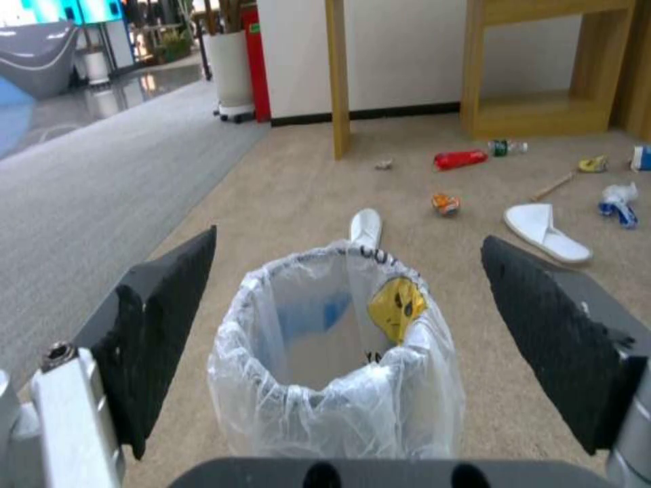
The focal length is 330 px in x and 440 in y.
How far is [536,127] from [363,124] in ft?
2.99

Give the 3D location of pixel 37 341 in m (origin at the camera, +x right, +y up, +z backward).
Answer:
(-0.772, -0.191, -0.865)

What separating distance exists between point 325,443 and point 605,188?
1.25 meters

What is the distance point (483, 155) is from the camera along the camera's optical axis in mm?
1359

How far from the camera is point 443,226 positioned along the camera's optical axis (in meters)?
1.04

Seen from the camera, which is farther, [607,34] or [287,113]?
[287,113]

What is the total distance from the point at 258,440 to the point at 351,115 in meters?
1.98

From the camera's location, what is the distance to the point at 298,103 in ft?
7.10

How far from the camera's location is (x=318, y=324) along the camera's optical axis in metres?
0.52

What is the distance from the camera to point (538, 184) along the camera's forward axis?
46.11 inches

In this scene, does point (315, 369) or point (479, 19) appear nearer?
point (315, 369)

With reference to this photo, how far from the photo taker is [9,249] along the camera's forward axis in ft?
4.34

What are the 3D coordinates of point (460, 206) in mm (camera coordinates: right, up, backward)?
(449, 101, -1122)

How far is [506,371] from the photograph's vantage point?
0.63 m

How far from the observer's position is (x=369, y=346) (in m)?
0.49

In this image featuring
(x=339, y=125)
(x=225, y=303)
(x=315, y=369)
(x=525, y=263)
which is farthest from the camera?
(x=339, y=125)

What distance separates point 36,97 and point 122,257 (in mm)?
5645

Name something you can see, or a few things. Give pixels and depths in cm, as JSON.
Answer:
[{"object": "trash bin", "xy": [336, 359], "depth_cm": 54.3}]
